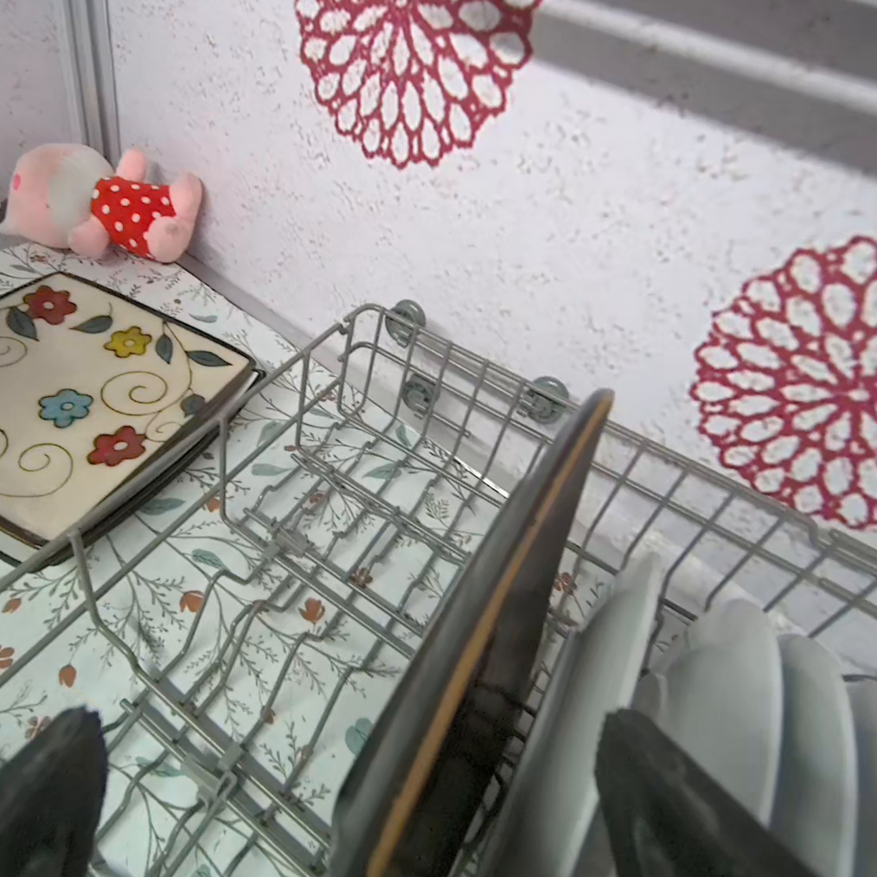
Q: Which way must you shift to be aligned with the dish rack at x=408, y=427: left or right?
a. right b. left
A: a. right
Q: Give the along-axis distance from the fingertip plane to the dish rack.
a. 23 in b. 15 in
A: b. 15 in
